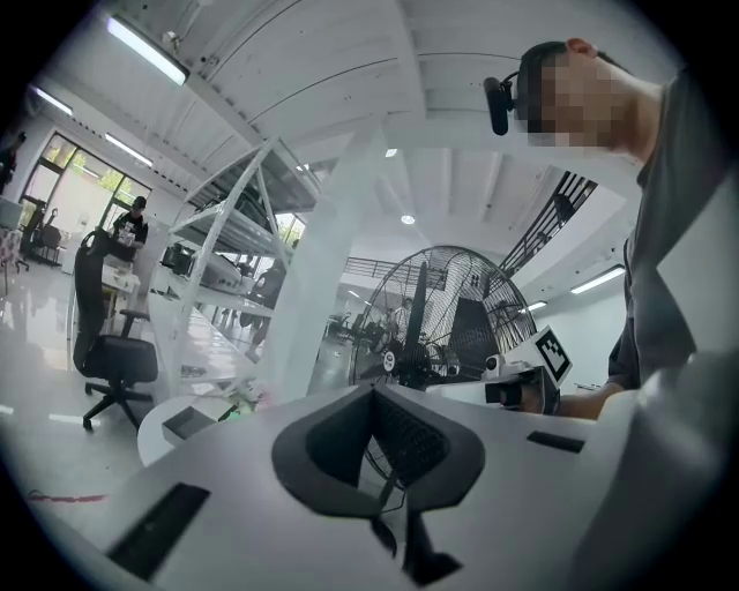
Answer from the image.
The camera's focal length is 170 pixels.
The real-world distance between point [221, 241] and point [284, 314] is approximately 116.8 cm.
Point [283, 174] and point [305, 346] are 108.1 cm apart.
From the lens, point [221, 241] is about 129.2 cm away.
